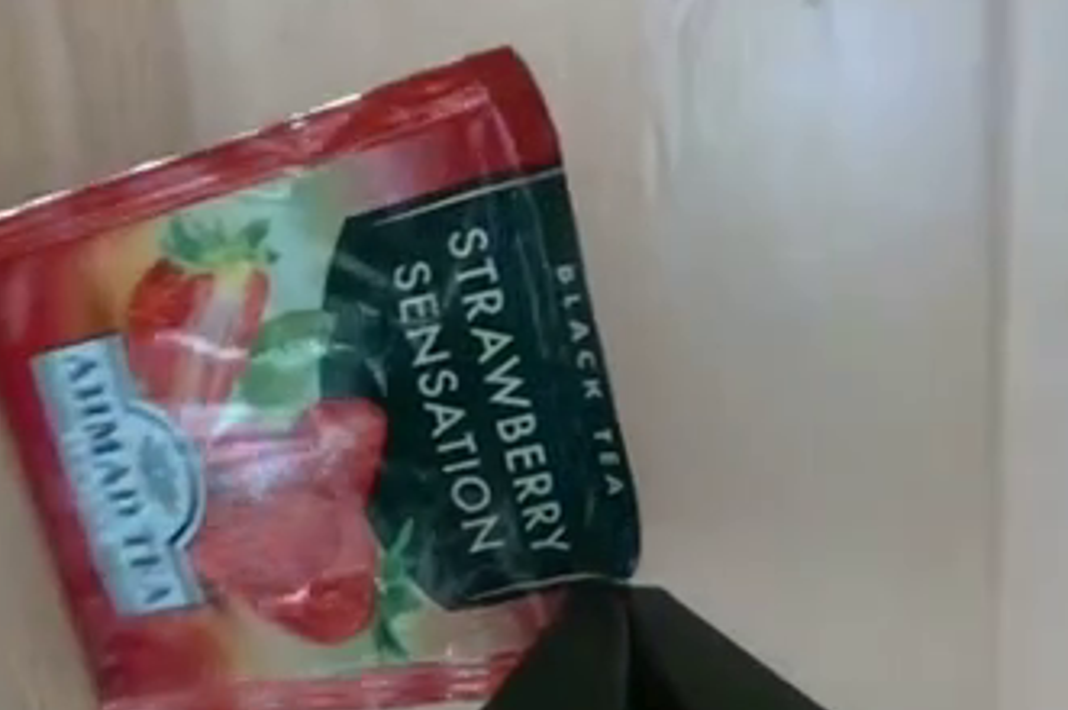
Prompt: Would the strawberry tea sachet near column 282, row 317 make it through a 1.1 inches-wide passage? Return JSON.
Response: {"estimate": false}

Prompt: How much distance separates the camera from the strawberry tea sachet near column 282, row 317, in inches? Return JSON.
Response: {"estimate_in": 4.4}

